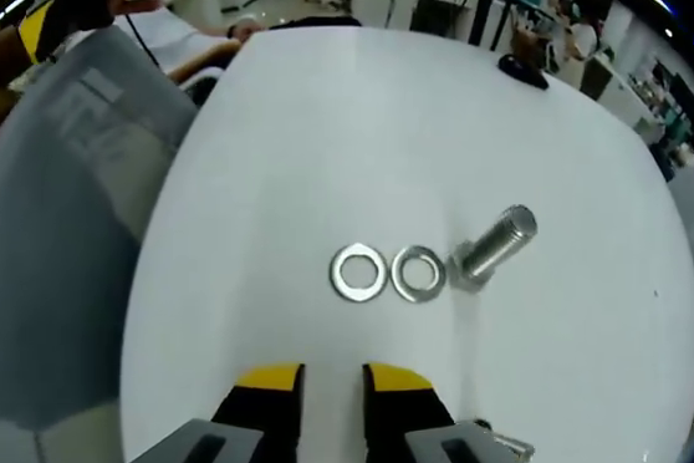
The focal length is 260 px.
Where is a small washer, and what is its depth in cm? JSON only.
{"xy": [357, 294], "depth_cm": 15.1}
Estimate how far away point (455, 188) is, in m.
0.181
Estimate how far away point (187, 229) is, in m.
0.176
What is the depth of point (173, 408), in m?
0.124
